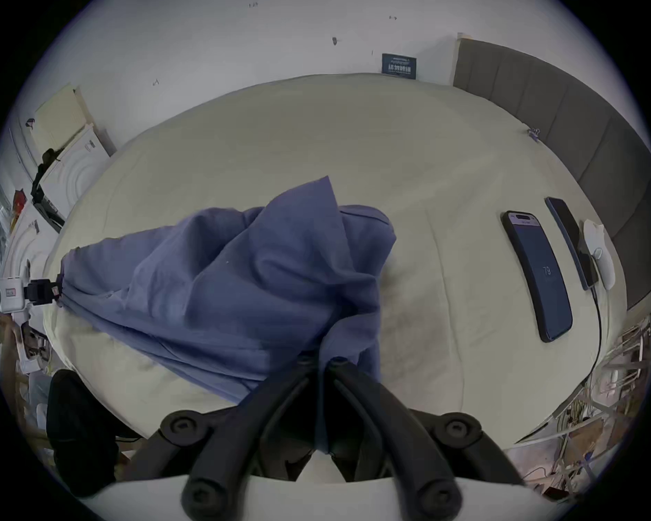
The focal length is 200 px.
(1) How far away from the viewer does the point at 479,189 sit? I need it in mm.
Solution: About 177 mm
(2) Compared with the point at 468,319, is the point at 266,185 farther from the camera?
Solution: Yes
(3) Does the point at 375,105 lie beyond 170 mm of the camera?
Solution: Yes
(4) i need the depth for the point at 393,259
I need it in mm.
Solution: About 144 mm
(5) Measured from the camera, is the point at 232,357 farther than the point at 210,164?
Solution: No
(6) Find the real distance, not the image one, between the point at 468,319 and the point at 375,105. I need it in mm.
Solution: About 397 mm
